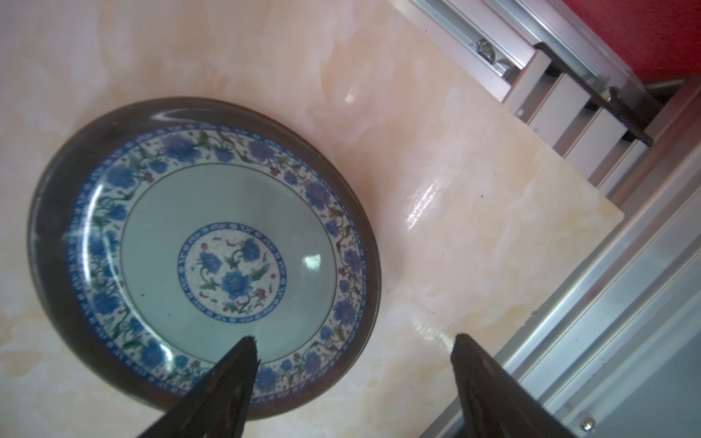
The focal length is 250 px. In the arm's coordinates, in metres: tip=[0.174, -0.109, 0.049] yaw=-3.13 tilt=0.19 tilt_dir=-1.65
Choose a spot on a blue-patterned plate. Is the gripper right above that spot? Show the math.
Blue-patterned plate: pixel (201, 257)
Spot straight below the gripper: (350, 301)
Offset right in the image ~ -0.073 m
Offset up in the image ~ 0.020 m
Image right, in the arm's axes = (cos(yaw), sin(yaw)) = (cos(-3.13), sin(-3.13)) = (-1.000, -0.012)
Image up, in the arm's axes = (-sin(yaw), cos(yaw)) = (0.012, -1.000)
Move = offset right * image right + offset up * image up = -0.073 * (-1.000, -0.012) + 0.020 * (0.012, -1.000) = (0.073, -0.019) m
Target = tip + move = (0.174, -0.109) + (0.073, -0.019) = (0.247, -0.128) m
Length of the move = sqrt(0.073**2 + (-0.019)**2) = 0.075 m
Lined up (within 0.02 m)? 0.075 >= 0.02, so no
